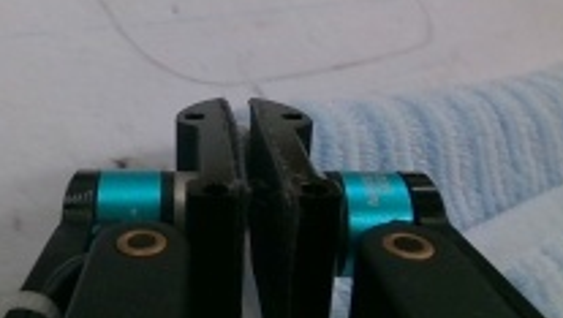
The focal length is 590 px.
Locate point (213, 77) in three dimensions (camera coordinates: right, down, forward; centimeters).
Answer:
(-1.9, -2.2, 15.7)

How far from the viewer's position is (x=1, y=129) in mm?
112

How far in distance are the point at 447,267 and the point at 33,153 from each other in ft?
0.27

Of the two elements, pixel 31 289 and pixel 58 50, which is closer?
pixel 31 289

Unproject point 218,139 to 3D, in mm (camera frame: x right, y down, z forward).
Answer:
(-10, -3, 90)

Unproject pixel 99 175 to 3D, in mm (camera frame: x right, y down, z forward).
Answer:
(-26, 2, 82)

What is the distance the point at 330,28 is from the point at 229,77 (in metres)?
0.06

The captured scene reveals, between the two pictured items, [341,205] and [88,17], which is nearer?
[341,205]

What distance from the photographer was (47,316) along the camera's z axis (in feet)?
0.20

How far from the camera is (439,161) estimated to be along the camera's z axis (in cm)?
18.1

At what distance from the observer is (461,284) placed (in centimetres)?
6.8

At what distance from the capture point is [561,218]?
20.3cm

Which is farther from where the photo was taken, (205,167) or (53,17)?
(53,17)

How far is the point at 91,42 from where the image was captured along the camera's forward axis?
0.455 feet

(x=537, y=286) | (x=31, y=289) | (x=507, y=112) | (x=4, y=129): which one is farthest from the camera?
(x=507, y=112)

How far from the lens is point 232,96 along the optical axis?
0.16 meters

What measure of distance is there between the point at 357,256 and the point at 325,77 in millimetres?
117

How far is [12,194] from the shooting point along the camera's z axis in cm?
10.7

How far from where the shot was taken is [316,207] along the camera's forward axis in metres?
0.08

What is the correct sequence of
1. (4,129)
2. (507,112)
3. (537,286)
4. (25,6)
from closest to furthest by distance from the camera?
(4,129)
(25,6)
(537,286)
(507,112)

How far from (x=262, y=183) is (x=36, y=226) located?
0.05 meters

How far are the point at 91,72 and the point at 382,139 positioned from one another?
0.267 feet

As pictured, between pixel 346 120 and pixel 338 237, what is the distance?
87 millimetres
